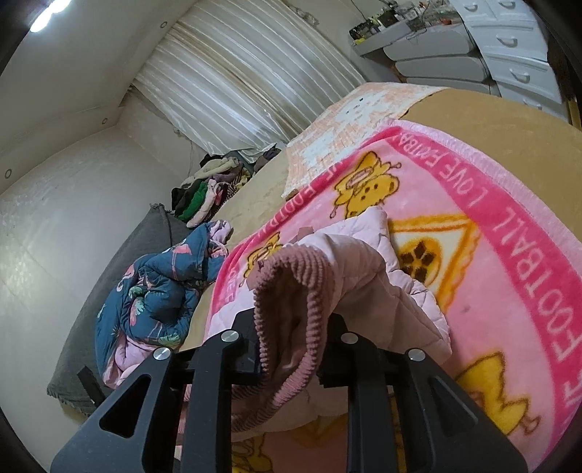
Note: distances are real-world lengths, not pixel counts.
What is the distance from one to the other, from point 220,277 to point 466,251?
32.74 inches

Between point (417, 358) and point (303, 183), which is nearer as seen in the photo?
point (417, 358)

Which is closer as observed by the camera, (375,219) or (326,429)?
(326,429)

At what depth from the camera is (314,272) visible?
0.214 feet

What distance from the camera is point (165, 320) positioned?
35.69 inches

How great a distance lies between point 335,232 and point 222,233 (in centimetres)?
88.7

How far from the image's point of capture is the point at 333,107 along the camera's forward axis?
138.9 cm

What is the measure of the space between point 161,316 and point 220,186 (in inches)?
63.56

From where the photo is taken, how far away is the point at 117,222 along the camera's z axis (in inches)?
71.12

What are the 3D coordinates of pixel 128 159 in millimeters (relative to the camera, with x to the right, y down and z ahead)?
(-2152, -1058, 2286)

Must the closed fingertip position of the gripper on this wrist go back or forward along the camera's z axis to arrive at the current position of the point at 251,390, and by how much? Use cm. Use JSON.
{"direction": "back", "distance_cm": 5.8}

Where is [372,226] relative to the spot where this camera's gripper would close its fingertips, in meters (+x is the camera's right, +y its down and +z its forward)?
(0.139, -0.057, 0.231)

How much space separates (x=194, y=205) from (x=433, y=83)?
2.517 metres

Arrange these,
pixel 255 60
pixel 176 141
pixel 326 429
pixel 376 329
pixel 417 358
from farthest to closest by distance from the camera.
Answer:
pixel 176 141
pixel 255 60
pixel 326 429
pixel 376 329
pixel 417 358

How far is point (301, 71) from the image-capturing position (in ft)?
6.745

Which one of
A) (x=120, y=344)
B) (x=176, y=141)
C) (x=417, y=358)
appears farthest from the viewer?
(x=176, y=141)

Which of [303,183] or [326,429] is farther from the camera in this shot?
[303,183]

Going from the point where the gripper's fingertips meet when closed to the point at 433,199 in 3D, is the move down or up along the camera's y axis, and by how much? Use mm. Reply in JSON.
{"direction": "up", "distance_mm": 108}

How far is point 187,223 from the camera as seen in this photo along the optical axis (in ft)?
7.267

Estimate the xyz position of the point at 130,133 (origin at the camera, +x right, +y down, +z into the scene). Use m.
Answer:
(-2.367, -1.573, 2.426)

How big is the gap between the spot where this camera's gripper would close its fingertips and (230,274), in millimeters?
767

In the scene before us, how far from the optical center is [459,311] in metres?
0.209

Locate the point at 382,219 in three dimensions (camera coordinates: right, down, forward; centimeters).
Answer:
(16.4, -3.3, 36.7)

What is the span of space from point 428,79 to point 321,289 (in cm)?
206.6

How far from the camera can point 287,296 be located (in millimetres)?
73

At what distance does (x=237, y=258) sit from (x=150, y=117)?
2.884m

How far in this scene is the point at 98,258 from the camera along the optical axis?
1477 mm
